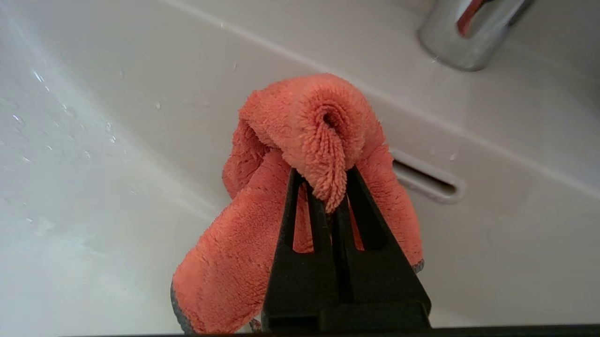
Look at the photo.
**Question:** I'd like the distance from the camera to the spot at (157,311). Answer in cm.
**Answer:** 16.2 cm

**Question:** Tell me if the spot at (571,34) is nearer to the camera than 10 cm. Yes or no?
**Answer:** No

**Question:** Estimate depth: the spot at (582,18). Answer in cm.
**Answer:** 19.9 cm

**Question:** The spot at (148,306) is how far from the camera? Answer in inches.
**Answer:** 6.4 in

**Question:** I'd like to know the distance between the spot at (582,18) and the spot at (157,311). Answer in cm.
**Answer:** 32.2 cm

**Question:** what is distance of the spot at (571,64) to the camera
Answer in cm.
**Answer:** 21.6 cm

